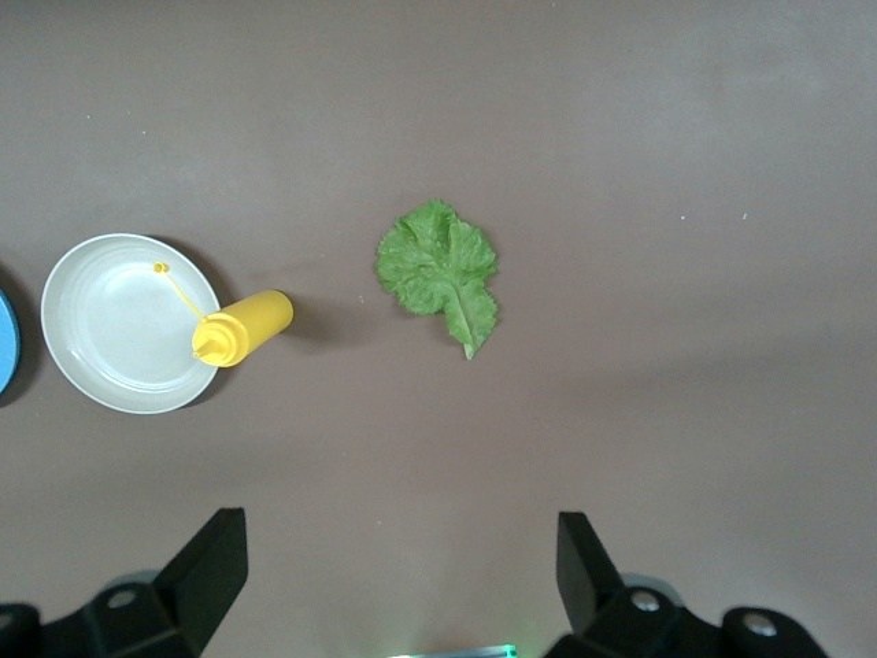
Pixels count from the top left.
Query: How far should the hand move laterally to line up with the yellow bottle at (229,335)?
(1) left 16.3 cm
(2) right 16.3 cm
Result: 1
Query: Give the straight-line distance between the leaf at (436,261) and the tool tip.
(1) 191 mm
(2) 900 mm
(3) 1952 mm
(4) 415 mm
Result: 4
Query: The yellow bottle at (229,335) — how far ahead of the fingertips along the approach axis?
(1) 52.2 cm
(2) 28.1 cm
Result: 2
